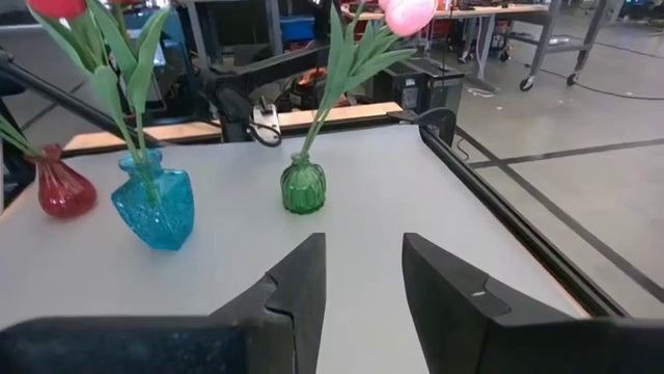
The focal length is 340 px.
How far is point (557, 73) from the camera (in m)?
3.679
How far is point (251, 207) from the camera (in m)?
0.502
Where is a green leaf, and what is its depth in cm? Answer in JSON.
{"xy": [139, 82], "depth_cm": 28.9}
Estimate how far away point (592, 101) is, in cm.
309.5
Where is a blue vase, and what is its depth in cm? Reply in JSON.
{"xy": [153, 198], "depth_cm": 37.7}
